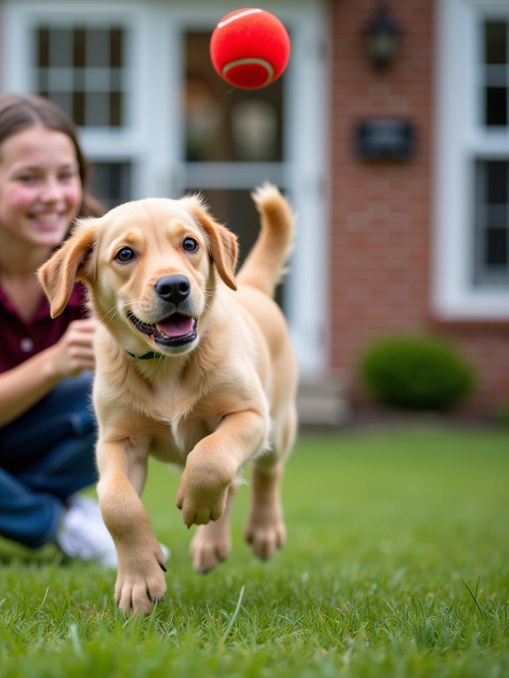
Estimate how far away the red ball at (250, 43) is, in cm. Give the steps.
Edges: (209, 48), (290, 48)
Real size: about 24.4 cm
Apparent size = 290 - 209 = 81 px
Focal length: about 840 px
Distance from the camera = focal length * real size / apparent size = 840 * 24.4 / 81 = 253.0 cm
